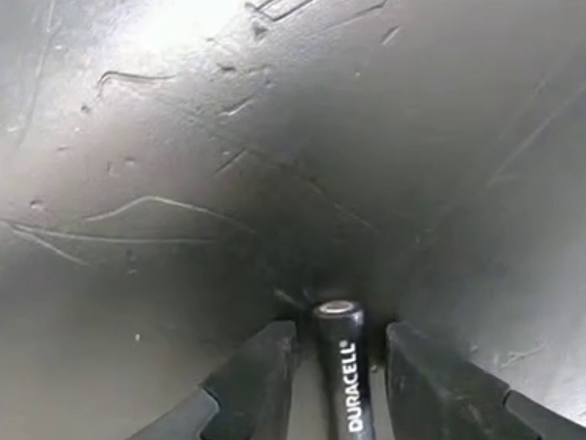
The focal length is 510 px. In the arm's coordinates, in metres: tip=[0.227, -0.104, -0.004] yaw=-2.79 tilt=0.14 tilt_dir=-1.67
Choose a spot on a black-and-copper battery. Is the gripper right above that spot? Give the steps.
Black-and-copper battery: at (339, 317)
Going straight down, the gripper lands at: (333, 348)
Gap right in the picture ≈ 0.000 m
Gap up in the picture ≈ 0.009 m
Picture right, in the arm's axes = (cos(yaw), sin(yaw)) = (cos(-2.79), sin(-2.79)) = (-0.939, -0.344)
Picture up, in the arm's axes = (-sin(yaw), cos(yaw)) = (0.344, -0.939)
Move = gap right · picture right + gap up · picture up = 0.000 · (-0.939, -0.344) + 0.009 · (0.344, -0.939) = (0.003, -0.008) m
Target = tip + move = (0.227, -0.104) + (0.003, -0.008) = (0.230, -0.112) m
Length of the move = √(0.003² + (-0.008)²) = 0.009 m
Lined up (within 0.02 m)? 0.009 < 0.02, so yes
